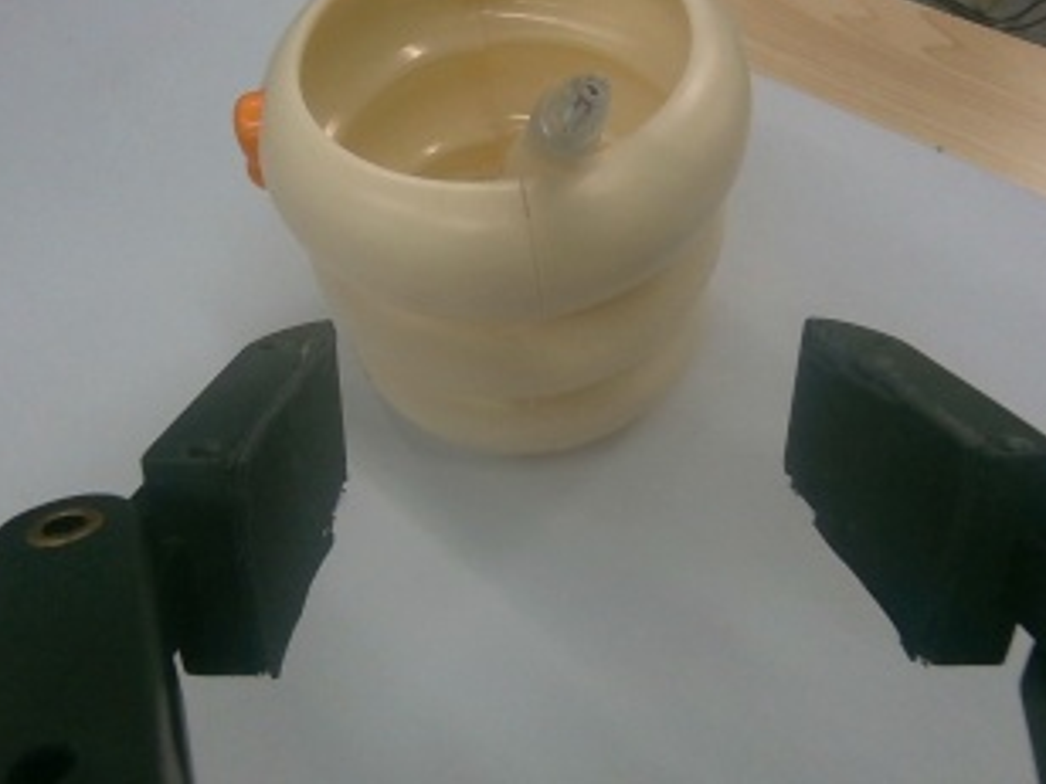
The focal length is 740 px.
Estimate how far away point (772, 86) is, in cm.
27.2
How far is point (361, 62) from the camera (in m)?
0.177
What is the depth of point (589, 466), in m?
0.204
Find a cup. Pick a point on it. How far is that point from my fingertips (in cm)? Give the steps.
Where the fingertips would meet: at (573, 419), depth ≈ 11.2 cm
Cup: at (517, 225), depth ≈ 13.0 cm
Ahead = object depth - fingertip depth = 13.0 - 11.2 = 1.8 cm
Right of the fingertips ≈ -0.8 cm
Down from the fingertips ≈ -3.3 cm
Straight-line distance = √(ahead² + right² + down²) = √(1.8² + (-0.8)² + (-3.3)²) = 3.8 cm
